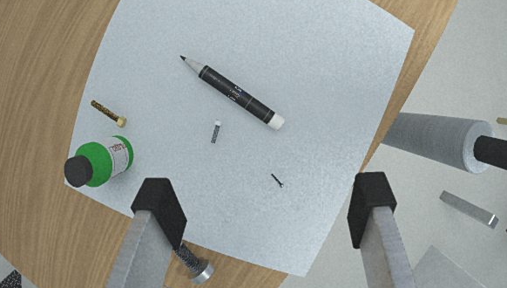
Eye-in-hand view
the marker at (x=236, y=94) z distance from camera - 29.5 cm
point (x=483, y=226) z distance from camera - 139.0 cm
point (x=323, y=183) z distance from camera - 33.0 cm
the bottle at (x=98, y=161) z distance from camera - 24.1 cm
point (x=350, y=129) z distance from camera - 32.0 cm
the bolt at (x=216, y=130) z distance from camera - 31.1 cm
